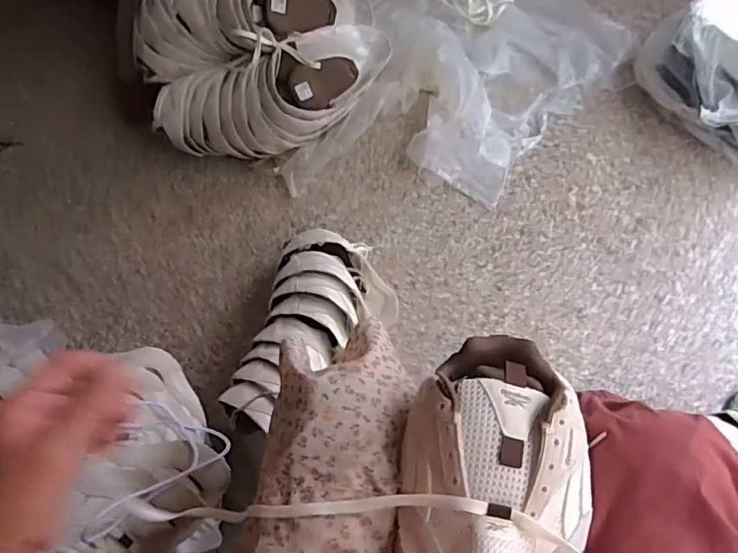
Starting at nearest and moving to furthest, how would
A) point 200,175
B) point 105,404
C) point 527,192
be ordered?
point 105,404 < point 527,192 < point 200,175

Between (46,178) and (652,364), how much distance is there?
113.0 cm

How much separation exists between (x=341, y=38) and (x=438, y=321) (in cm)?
54.5

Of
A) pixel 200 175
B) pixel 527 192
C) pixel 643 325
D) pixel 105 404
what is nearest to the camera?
pixel 105 404

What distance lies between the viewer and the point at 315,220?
3.253 ft

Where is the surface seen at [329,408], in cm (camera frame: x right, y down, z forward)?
(-3.0, 10.2, 40.7)

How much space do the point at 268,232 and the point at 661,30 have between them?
0.810 m

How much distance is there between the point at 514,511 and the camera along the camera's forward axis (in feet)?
1.094

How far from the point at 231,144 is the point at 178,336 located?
356 mm

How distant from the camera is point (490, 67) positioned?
1.040 m

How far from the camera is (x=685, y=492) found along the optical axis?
0.345 meters

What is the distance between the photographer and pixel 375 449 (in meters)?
0.391

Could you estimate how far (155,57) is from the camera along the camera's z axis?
0.971 metres

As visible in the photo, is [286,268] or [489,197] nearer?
[286,268]

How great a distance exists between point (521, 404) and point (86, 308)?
32.70 inches

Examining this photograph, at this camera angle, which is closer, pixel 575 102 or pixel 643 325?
pixel 643 325

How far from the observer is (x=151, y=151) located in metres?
1.092

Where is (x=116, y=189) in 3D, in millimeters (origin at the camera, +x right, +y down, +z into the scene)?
(-478, -161, 1062)

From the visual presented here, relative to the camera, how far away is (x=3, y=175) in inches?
42.00

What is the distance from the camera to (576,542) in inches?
13.78

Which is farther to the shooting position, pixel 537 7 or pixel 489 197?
pixel 537 7

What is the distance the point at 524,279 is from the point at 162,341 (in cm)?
61.2

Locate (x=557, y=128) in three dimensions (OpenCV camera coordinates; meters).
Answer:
(0.350, -0.271, 1.010)
